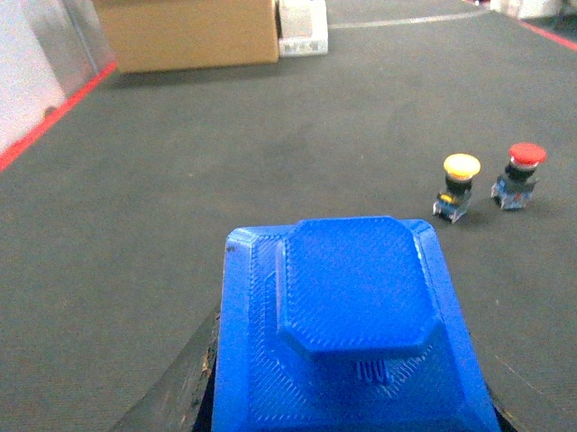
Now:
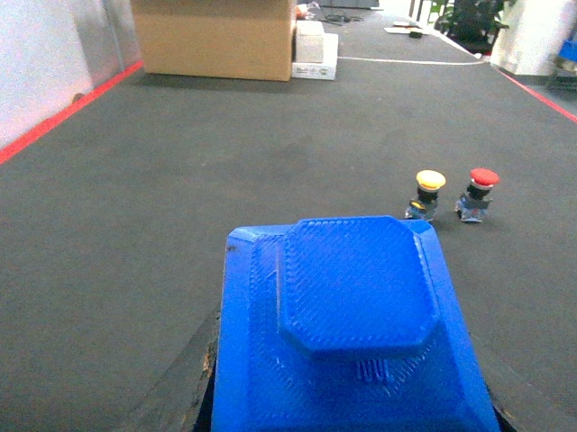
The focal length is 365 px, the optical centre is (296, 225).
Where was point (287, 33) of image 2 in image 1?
[269, 7]
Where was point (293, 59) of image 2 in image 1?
[279, 37]
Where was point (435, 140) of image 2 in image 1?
[452, 110]
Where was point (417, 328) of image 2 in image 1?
on the gripper
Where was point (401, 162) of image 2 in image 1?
[417, 142]
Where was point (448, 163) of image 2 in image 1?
[472, 137]
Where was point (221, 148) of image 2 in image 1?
[210, 152]
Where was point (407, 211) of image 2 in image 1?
[434, 206]
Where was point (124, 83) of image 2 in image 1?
[100, 88]
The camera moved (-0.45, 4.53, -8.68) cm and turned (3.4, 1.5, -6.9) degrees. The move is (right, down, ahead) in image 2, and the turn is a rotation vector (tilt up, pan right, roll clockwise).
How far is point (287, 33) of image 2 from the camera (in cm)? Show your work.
In image 1: (269, 7)
Lens distortion: small
With the camera's turn undone = (269, 7) rotated by (-3.4, -1.5, 6.9) degrees = (285, 33)
Shift in x = 285 − 287 = -2 px, too small to triangulate
Depth by eye ≈ 105.3 cm
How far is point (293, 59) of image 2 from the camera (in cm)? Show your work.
In image 1: (279, 37)
Lens distortion: small
With the camera's turn undone = (279, 37) rotated by (-3.4, -1.5, 6.9) degrees = (291, 62)
Shift in y = 62 − 59 = 3 px, too small to triangulate
Depth by eye ≈ 117.0 cm
